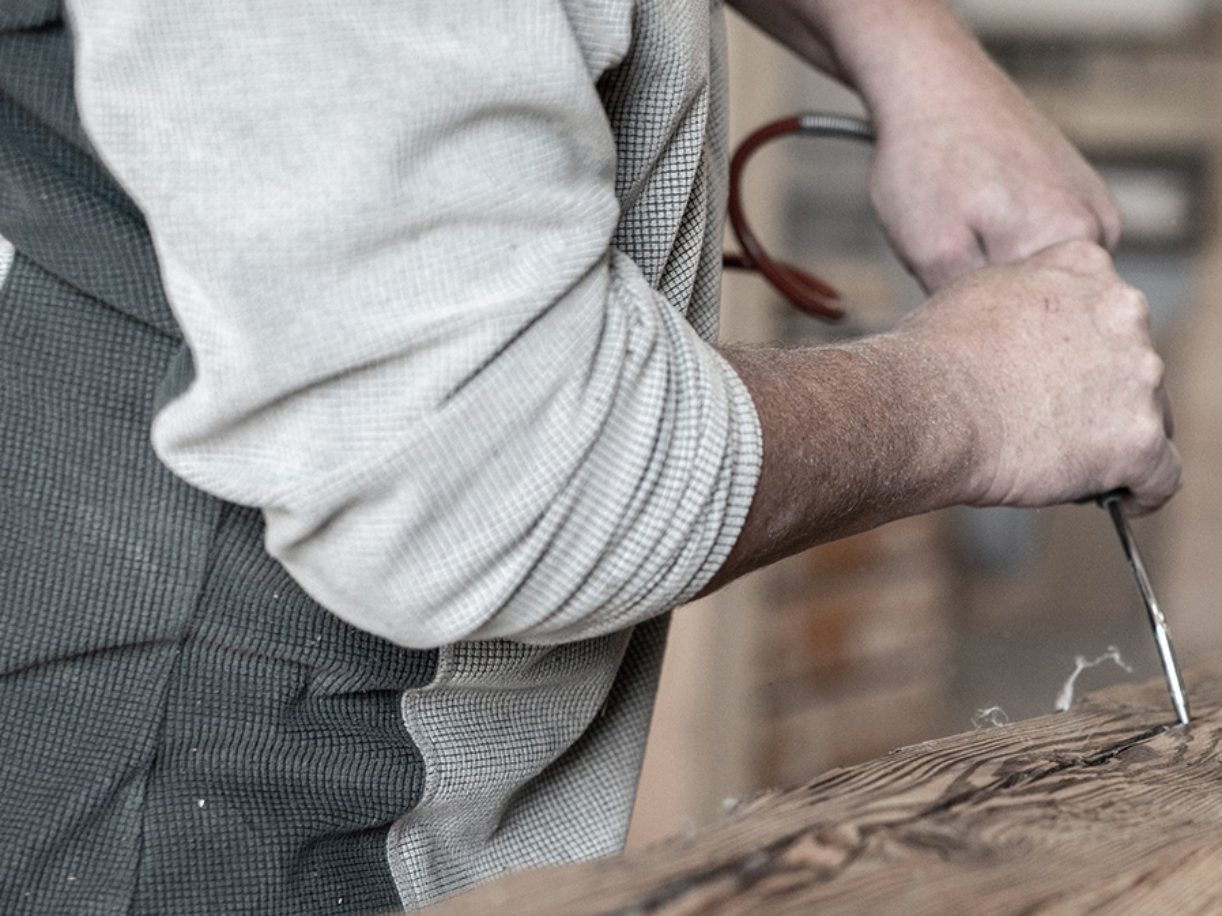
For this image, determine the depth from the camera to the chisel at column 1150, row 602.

Approximately 1027 mm

